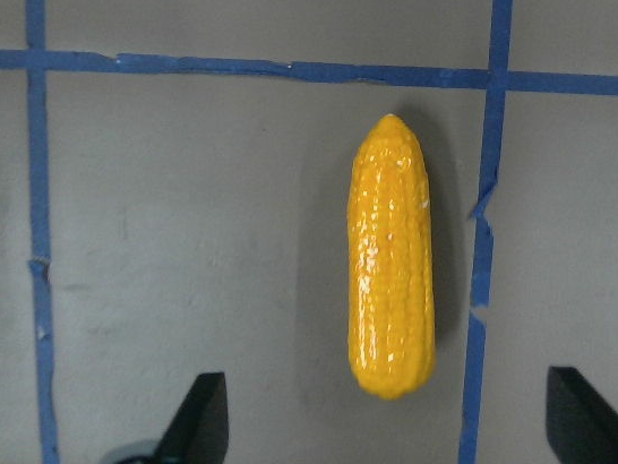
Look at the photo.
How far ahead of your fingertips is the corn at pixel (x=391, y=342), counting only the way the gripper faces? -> I'd say 2.7 inches.
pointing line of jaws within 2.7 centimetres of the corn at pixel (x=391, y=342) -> yes
